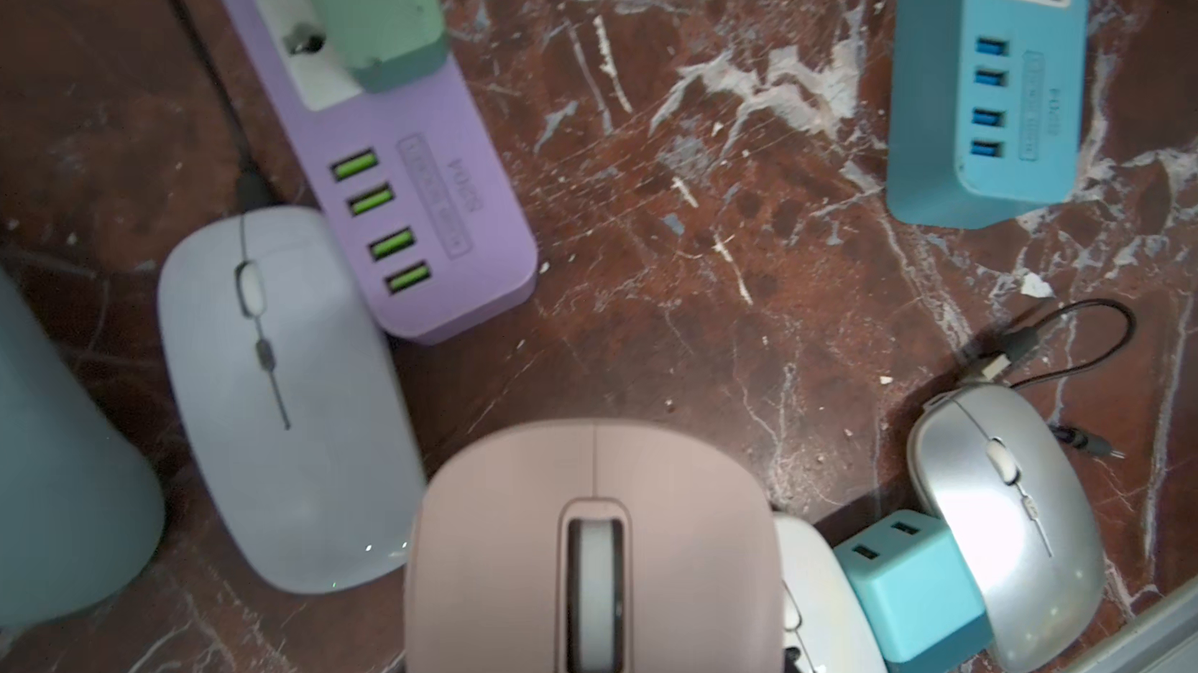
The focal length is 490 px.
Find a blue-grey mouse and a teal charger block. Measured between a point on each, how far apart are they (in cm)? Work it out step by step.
Blue-grey mouse: at (991, 469), depth ≈ 17.8 cm
Teal charger block: at (905, 567), depth ≈ 17.0 cm
Offset in the image plane ≈ 4.8 cm
Depth offset = 17.8 - 17.0 = 0.8 cm
Straight-line distance = √(offset in the image plane² + depth offset²) = √(4.8² + 0.8²) = 4.9 cm
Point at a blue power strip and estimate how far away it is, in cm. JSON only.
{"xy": [991, 17], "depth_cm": 16.0}
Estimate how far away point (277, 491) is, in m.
0.14
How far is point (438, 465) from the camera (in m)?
0.17
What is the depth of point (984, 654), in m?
0.21
